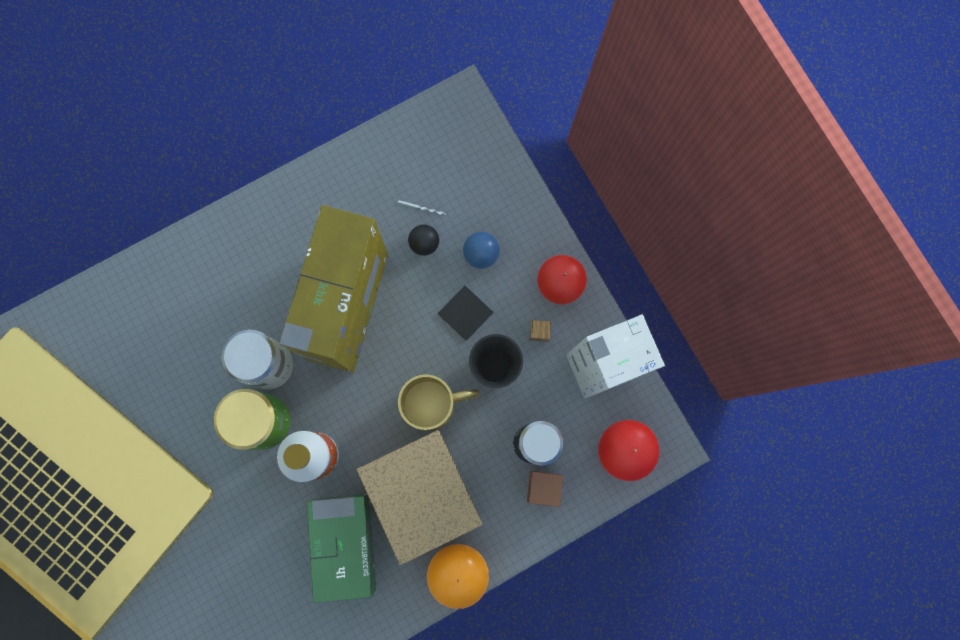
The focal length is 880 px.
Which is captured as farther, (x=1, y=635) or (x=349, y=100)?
(x=349, y=100)

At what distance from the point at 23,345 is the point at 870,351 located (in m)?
1.134

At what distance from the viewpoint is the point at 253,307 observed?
47.55 inches

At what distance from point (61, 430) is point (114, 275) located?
0.715 ft

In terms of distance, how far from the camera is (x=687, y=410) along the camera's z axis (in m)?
1.892

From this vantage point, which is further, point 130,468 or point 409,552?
point 130,468

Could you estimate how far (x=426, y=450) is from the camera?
1.101m

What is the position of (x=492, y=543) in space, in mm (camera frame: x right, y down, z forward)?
(17, 296, 1169)

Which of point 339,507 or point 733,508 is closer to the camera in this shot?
point 339,507

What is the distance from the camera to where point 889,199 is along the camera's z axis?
1.970 m

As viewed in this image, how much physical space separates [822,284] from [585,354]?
383 mm

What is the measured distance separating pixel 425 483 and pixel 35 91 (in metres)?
1.454

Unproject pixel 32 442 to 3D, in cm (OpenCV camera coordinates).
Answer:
(-59.0, 16.2, 116.3)

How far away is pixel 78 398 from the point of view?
3.848 feet

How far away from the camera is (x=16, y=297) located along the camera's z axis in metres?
1.897

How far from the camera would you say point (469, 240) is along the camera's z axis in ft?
3.887

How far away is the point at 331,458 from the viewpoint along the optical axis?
1114 millimetres
